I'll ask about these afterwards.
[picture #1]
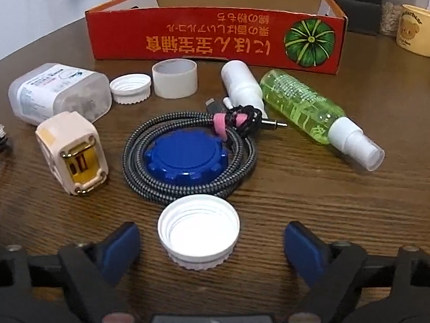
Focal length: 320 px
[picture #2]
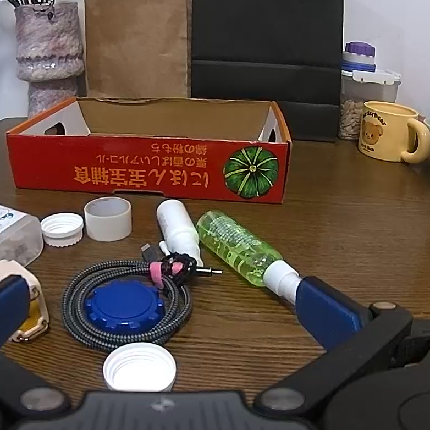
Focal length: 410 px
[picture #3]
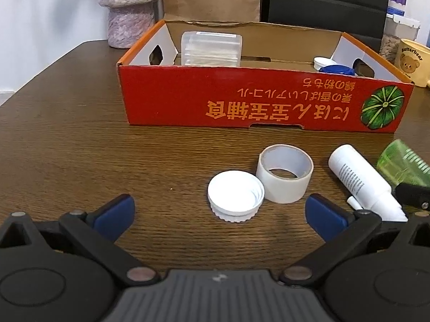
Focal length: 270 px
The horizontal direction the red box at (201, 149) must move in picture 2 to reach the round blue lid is left.
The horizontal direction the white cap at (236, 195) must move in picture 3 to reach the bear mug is right.
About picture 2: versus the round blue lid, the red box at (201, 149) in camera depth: farther
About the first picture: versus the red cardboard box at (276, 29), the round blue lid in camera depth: closer
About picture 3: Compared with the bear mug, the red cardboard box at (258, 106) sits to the left in the photo.
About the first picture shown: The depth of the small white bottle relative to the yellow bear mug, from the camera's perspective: closer.
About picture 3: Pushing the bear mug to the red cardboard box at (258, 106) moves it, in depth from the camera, closer
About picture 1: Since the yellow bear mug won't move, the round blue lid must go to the right in the image to meet it.
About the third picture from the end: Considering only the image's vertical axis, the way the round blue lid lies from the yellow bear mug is down.
